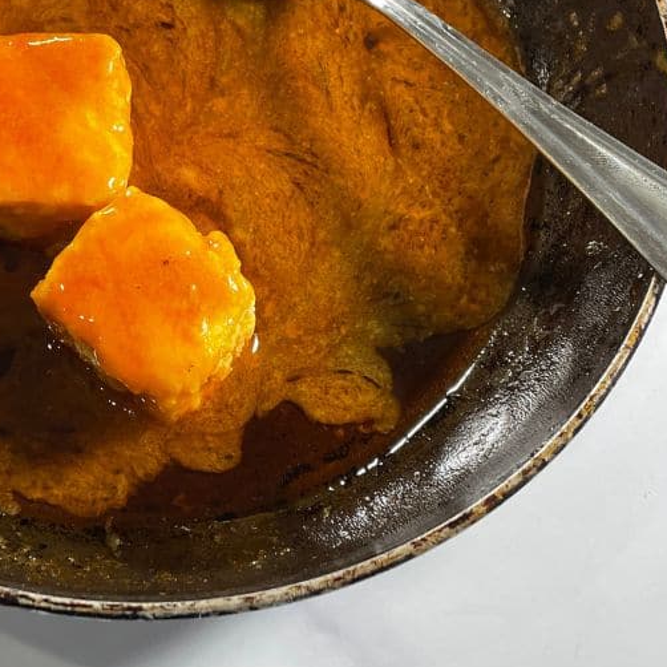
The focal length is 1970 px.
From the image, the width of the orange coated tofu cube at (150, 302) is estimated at 4cm.
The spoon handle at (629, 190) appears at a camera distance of 40cm.
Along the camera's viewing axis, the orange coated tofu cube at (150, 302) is 40cm out.
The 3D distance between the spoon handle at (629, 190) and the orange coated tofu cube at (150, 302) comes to 10cm.
